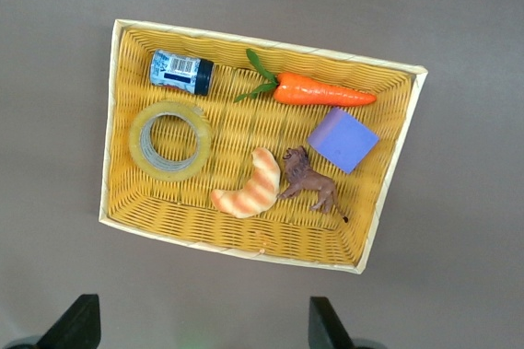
**Question:** What's the sideways direction that gets the gripper in line with the striped croissant at x=254, y=199?
**Answer:** right

**Question:** Assuming the gripper does not move, does the yellow basket at x=175, y=213 need to slide leftward to line up with it?
**Answer:** No.

**Question:** In the picture, does the tape at x=165, y=169 sit to the left or to the right of the jaws of the gripper?
**Answer:** left

